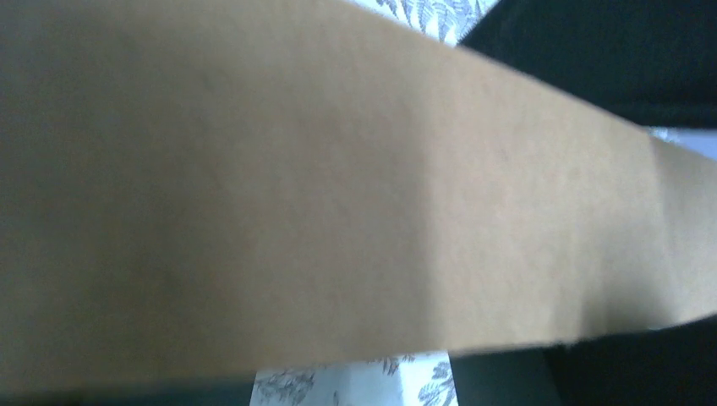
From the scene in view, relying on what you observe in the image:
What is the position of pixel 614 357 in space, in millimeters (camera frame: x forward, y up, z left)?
(49, -20, -34)

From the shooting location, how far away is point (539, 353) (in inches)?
2.55

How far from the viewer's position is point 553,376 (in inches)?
2.36

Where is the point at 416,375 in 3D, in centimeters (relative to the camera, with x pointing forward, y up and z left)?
(16.7, -7.7, -2.6)

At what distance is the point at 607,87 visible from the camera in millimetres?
56

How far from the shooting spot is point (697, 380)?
0.128 ft

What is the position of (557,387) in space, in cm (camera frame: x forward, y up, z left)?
(5.9, -3.0, -3.3)

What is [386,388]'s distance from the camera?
157 mm

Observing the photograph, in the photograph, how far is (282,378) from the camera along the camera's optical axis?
0.137m

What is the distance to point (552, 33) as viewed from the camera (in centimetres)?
5.7

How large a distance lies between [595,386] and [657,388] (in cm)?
1.1

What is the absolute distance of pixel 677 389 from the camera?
4.1 centimetres

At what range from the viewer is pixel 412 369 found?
16.7 cm
